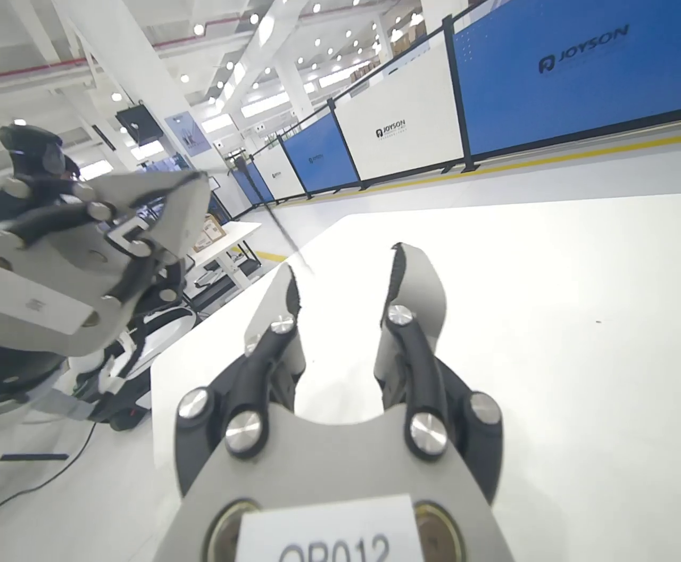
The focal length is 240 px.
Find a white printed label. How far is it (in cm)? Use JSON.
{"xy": [376, 529], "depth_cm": 4.3}
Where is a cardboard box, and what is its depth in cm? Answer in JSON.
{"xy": [211, 233], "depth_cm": 169.2}
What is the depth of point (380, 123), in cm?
220.6
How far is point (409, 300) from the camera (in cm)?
9.1
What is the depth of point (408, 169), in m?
2.350
